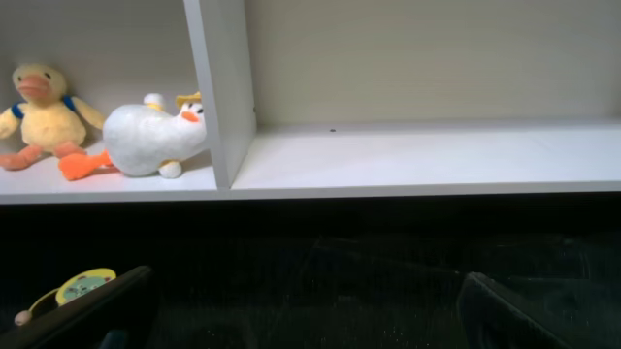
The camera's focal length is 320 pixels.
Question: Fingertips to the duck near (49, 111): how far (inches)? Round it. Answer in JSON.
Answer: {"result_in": 17}

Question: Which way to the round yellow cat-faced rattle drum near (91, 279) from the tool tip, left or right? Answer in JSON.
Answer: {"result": "left"}

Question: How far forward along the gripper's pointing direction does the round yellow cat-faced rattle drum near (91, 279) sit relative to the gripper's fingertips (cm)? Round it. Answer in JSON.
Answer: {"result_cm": 16}

